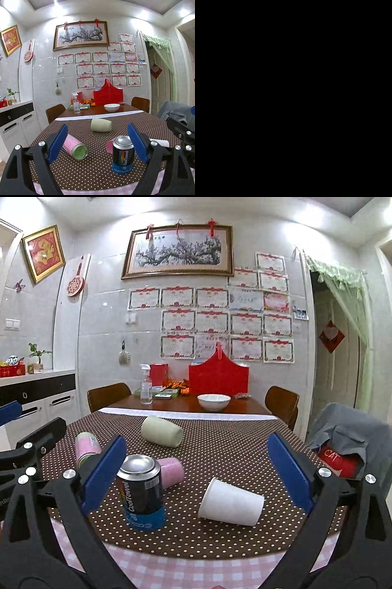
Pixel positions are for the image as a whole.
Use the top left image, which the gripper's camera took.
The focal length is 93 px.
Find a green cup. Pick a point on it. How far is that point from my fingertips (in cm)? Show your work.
Where the fingertips would meet: pixel (96, 124), depth ≈ 13.1 cm
Green cup: pixel (101, 125), depth ≈ 48.5 cm
Forward = object depth − fingertip depth = 48.5 − 13.1 = 35.4 cm
Right of the fingertips ≈ 2.4 cm
Down from the fingertips ≈ 10.0 cm
Total distance = √(forward² + right² + down²) = √(35.4² + 2.4² + 10.0²) = 36.9 cm
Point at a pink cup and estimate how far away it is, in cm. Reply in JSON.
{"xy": [110, 146], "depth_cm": 32.3}
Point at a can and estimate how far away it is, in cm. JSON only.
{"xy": [123, 156], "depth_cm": 19.4}
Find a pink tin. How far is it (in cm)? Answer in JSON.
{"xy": [75, 148], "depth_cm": 27.5}
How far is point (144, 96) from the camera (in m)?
1.54
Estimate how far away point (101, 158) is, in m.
0.29
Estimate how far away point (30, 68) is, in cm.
128.2
